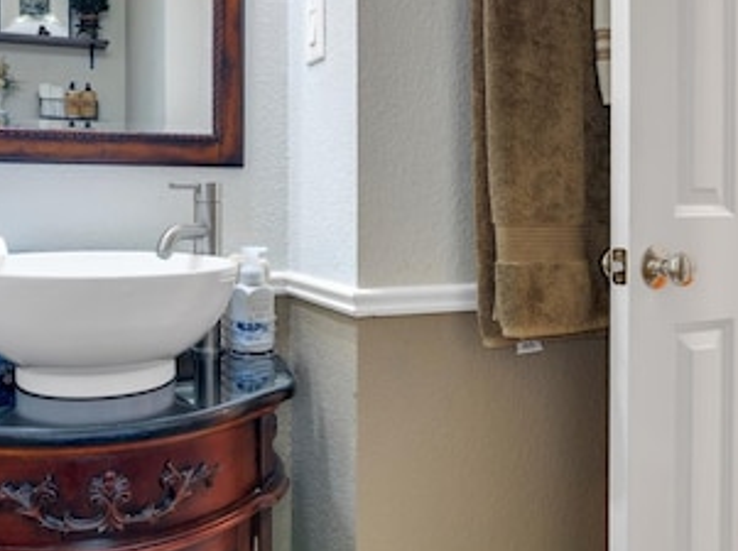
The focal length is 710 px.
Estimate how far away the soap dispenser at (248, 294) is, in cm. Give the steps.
Endpoints: (254, 246), (250, 354)
Real span ≈ 19.5 cm
Span in pixels = √((254 − 250)² + (354 − 246)²) = 108 px
Distance = focal length × real span ÷ span in pixels = 710 × 19.5 ÷ 108 = 128.2 cm
